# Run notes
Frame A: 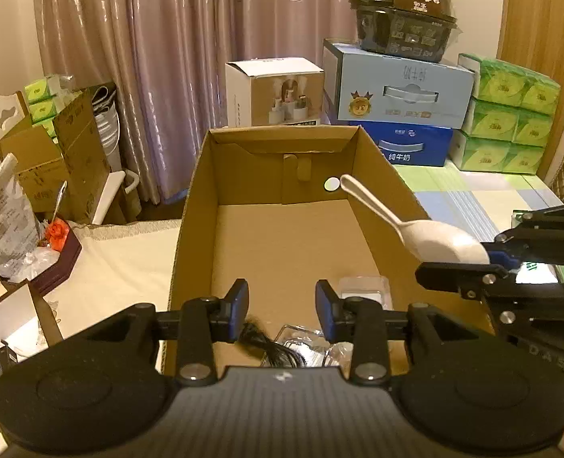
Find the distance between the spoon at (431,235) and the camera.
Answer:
161 mm
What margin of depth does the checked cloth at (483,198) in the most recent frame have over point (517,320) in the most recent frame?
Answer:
398 mm
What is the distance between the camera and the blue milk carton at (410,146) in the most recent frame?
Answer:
541 mm
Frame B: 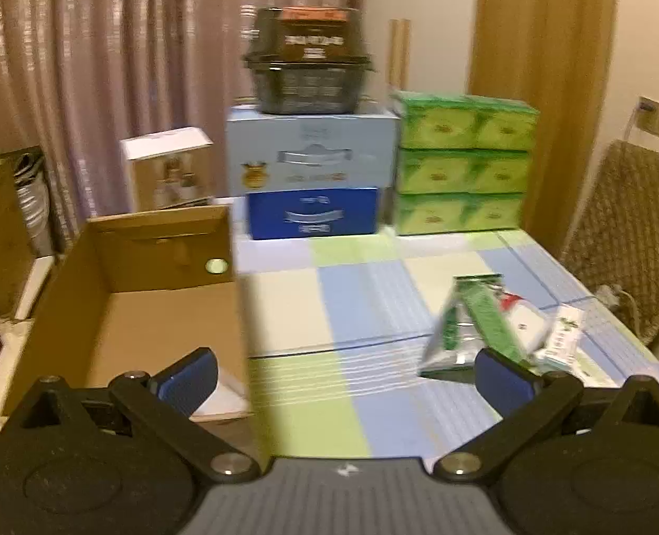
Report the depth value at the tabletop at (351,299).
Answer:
564 mm
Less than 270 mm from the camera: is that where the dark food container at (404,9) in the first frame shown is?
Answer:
no
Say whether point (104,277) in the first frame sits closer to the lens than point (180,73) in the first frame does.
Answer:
yes
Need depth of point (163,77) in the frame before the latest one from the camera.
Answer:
1282 mm
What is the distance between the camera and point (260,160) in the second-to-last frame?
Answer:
411 mm
